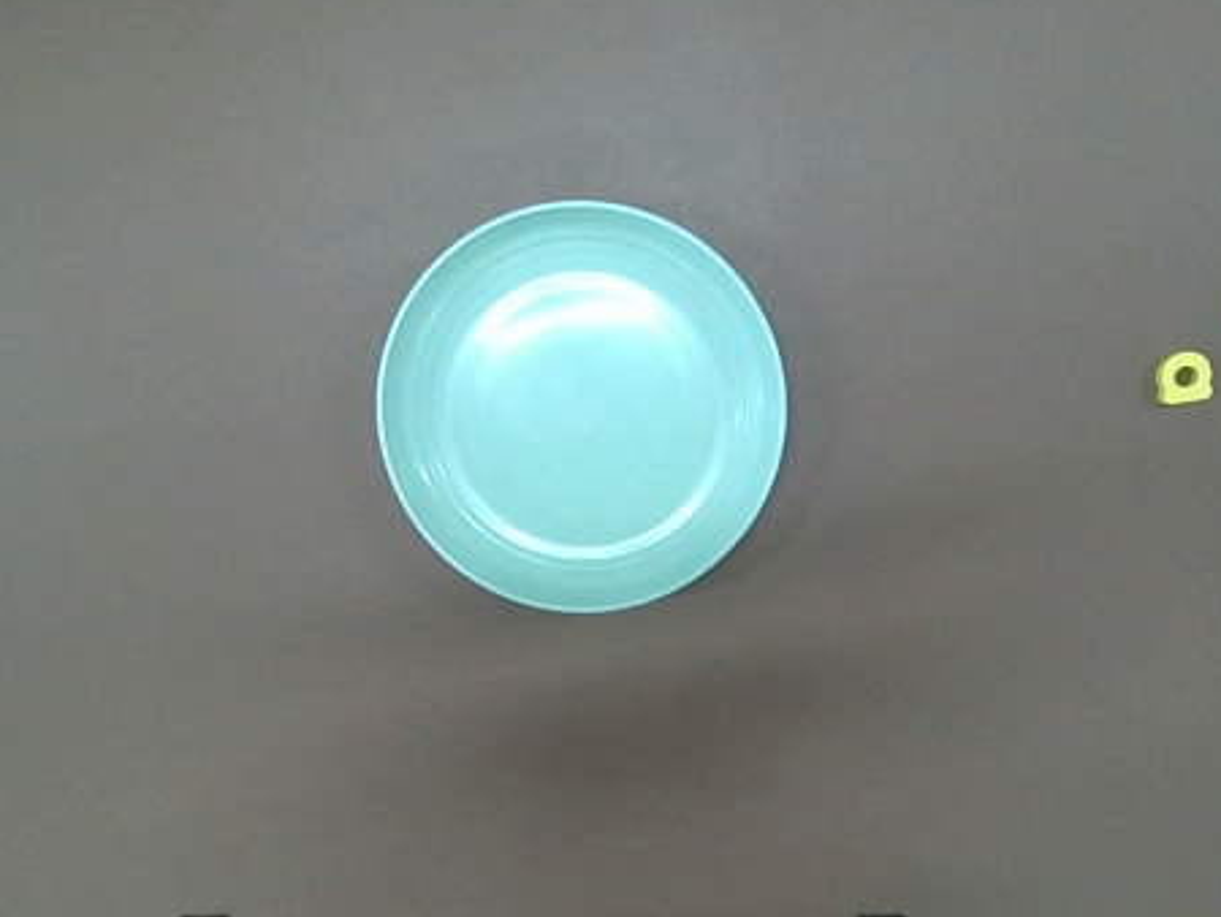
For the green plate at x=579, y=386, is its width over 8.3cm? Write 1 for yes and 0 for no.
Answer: 1
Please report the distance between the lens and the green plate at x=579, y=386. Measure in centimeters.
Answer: 52.4cm
